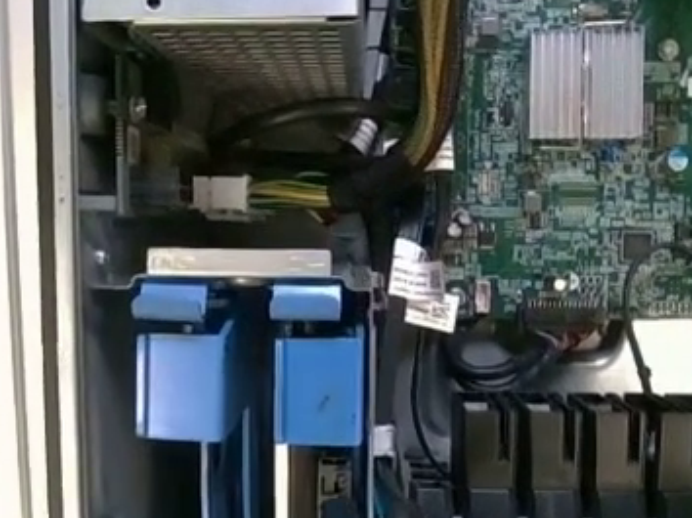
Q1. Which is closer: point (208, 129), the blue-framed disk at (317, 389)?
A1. The blue-framed disk at (317, 389).

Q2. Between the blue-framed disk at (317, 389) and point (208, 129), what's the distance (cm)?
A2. 10.8 cm.

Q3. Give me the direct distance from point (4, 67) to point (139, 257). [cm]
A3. 19.6 cm.

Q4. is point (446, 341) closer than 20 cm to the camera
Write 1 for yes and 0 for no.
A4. 0

